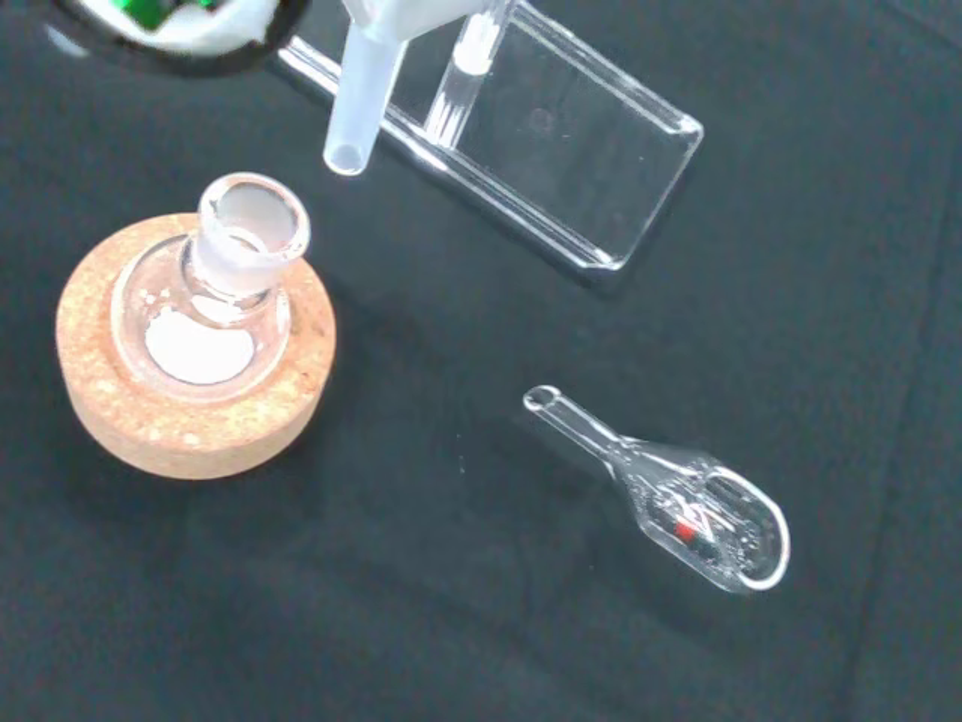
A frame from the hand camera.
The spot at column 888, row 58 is 0 mm above the work surface.
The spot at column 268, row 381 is 29 mm above the work surface.
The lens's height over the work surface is 287 mm.
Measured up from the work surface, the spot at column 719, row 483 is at 23 mm.
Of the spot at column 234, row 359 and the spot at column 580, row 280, the spot at column 234, row 359 is higher.
